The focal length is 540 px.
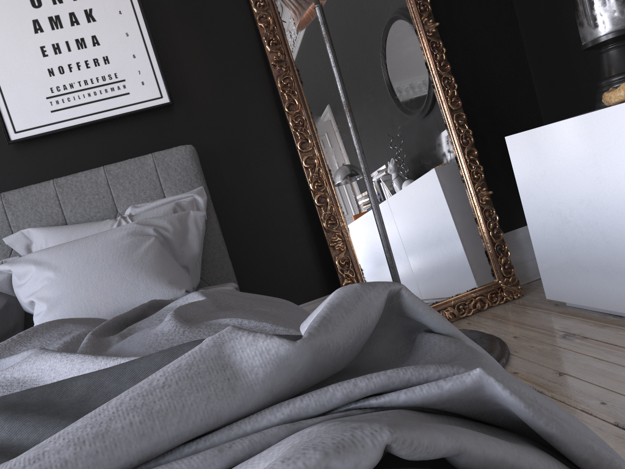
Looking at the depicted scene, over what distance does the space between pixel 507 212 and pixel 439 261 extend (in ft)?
2.10

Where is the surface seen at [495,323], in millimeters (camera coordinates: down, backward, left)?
(396, -2724, -920)

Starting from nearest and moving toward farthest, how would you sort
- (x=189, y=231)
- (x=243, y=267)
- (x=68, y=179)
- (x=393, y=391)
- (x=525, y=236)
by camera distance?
(x=393, y=391) < (x=189, y=231) < (x=68, y=179) < (x=243, y=267) < (x=525, y=236)

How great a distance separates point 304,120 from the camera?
283 centimetres

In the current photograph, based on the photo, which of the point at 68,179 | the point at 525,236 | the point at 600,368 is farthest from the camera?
the point at 525,236

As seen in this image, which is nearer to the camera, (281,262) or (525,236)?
(281,262)

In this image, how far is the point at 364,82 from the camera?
2.92m

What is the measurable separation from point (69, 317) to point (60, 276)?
0.55 ft

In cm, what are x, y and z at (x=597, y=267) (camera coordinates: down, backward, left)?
(10, -232, -122)

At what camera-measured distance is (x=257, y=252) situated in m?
2.90

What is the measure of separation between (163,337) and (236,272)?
1.68 meters

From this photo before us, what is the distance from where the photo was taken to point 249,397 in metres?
0.56

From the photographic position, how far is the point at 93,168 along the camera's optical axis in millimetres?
2683

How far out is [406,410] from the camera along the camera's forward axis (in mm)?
565

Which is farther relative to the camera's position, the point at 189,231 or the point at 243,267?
the point at 243,267

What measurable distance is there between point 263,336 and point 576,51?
297 centimetres

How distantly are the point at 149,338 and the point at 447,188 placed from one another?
2157mm

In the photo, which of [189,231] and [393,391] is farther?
[189,231]

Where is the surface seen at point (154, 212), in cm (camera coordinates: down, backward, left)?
(-15, -247, 72)

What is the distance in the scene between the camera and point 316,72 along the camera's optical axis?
9.40 feet

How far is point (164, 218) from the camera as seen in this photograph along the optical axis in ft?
7.42

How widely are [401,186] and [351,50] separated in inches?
30.7

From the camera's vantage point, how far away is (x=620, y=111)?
197 centimetres
